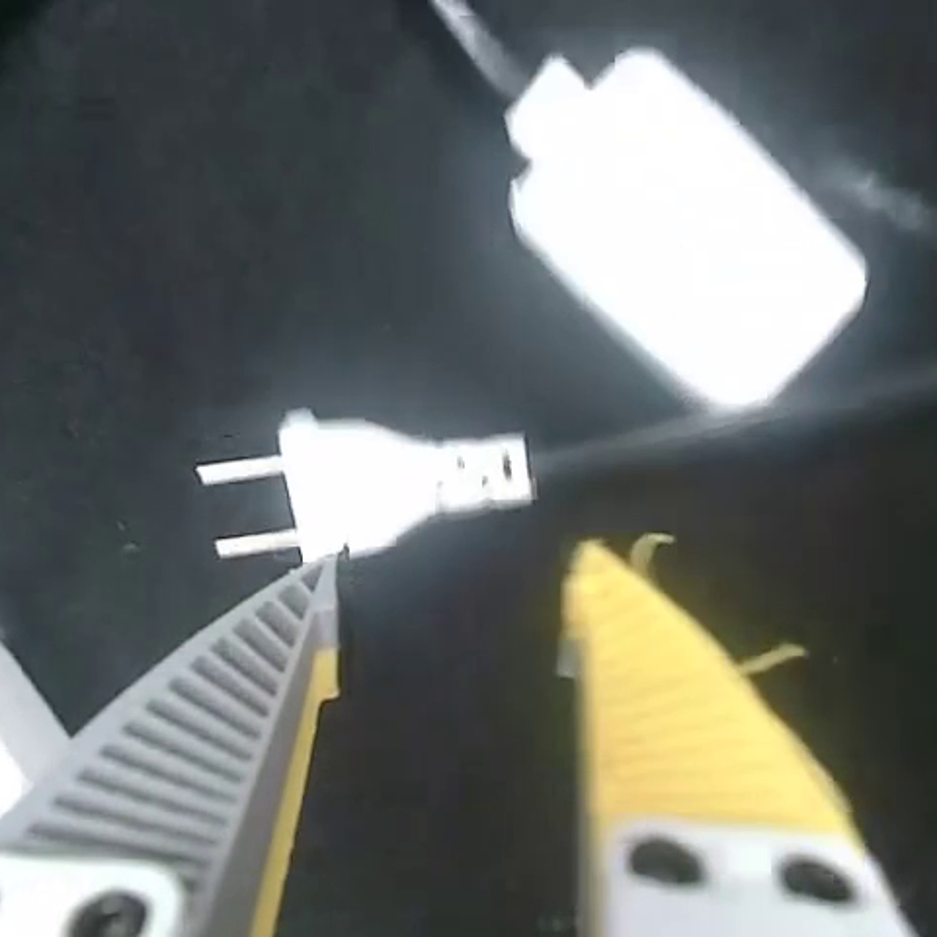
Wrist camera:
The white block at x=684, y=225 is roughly 4 cm across.
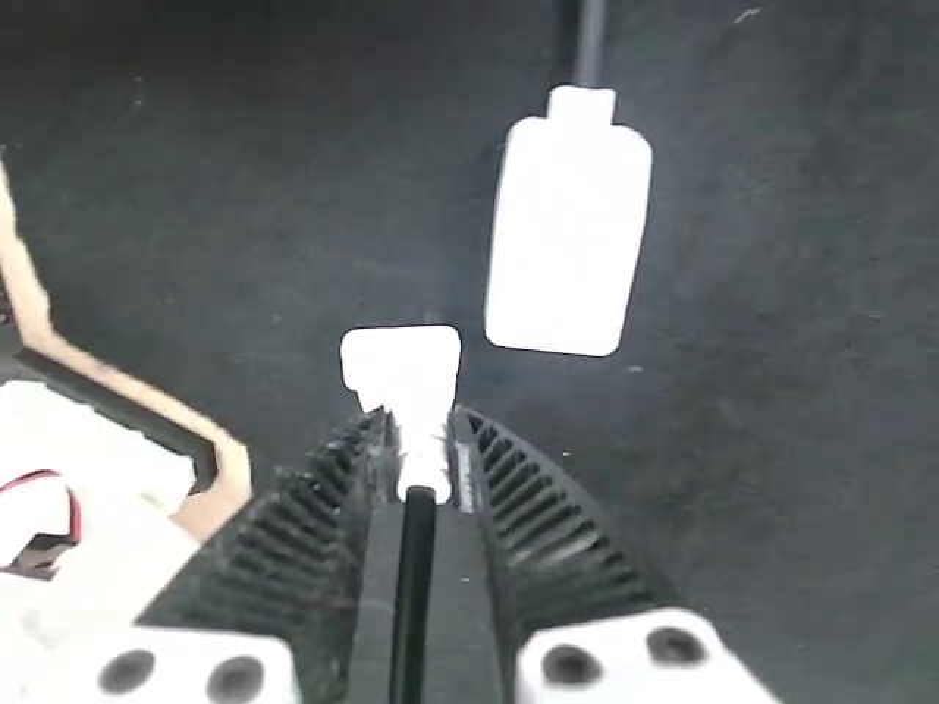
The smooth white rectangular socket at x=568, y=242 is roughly 3 cm across.
